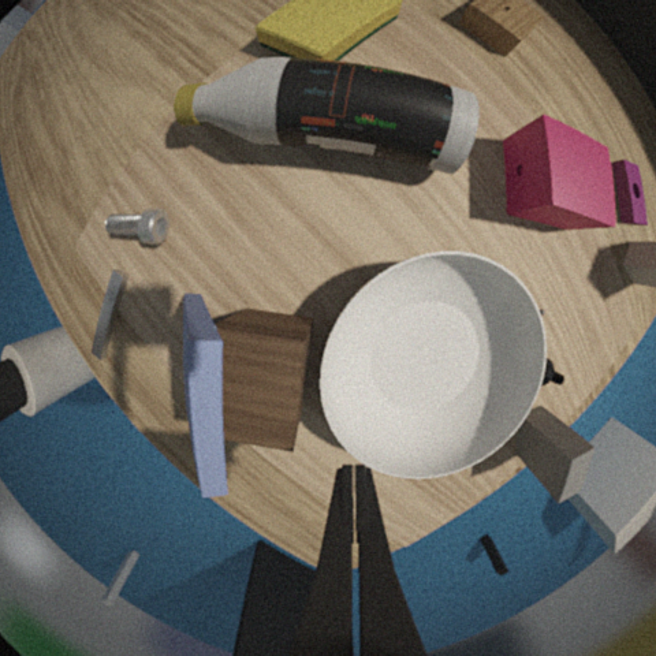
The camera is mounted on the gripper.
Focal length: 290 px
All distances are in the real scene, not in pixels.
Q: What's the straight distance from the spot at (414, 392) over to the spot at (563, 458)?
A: about 127 millimeters
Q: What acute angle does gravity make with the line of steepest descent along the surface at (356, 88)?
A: about 82 deg
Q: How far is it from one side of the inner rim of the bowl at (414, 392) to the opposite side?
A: about 142 millimeters
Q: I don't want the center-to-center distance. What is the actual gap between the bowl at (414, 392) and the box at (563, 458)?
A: about 40 millimeters
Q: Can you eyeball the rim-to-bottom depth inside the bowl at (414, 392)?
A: about 41 millimeters
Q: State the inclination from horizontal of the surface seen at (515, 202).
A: about 90 deg
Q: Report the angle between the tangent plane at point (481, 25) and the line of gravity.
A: about 0 deg
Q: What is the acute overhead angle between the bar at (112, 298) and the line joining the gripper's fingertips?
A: about 56 deg
